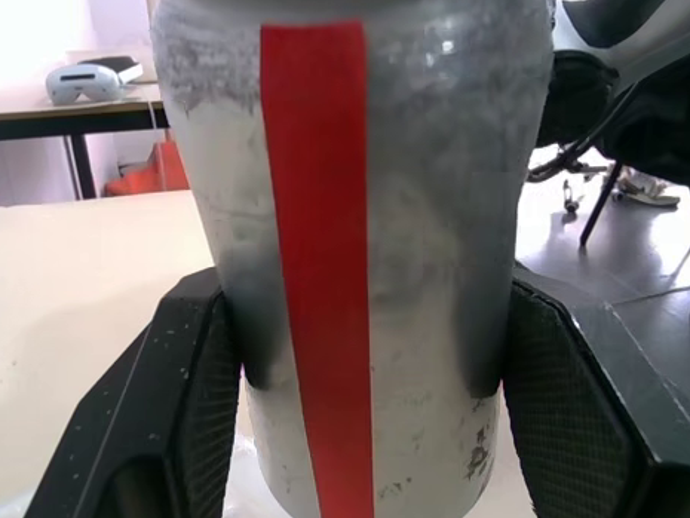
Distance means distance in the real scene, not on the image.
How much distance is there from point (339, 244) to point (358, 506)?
1.90 inches

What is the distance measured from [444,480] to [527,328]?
28mm

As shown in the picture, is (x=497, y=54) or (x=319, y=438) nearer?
(x=497, y=54)

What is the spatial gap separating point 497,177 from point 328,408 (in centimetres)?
3.8

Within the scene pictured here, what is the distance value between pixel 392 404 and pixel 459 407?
0.011 meters

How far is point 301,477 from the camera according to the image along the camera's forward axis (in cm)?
9.2

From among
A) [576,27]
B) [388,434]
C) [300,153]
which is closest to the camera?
[300,153]

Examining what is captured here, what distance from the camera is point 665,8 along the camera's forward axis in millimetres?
266

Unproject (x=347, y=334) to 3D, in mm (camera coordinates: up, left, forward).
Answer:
(-9, 0, 73)

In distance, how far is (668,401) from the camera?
6.1 cm

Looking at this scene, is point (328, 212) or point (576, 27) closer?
point (328, 212)

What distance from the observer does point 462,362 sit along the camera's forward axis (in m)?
0.079

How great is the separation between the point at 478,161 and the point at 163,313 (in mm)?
46

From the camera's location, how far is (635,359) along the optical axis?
0.066m

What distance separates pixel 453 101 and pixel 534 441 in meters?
0.049

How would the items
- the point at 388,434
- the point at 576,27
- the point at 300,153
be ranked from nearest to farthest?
the point at 300,153 < the point at 388,434 < the point at 576,27

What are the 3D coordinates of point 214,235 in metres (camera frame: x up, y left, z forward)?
(0.003, 0.017, 0.074)

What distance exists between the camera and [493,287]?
0.075 m

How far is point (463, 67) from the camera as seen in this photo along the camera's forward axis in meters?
0.059

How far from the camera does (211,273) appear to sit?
0.296 ft

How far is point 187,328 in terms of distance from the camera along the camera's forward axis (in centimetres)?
7.7

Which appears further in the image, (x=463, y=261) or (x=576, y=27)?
(x=576, y=27)

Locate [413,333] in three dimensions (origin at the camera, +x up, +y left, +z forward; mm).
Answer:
(-9, -8, 73)
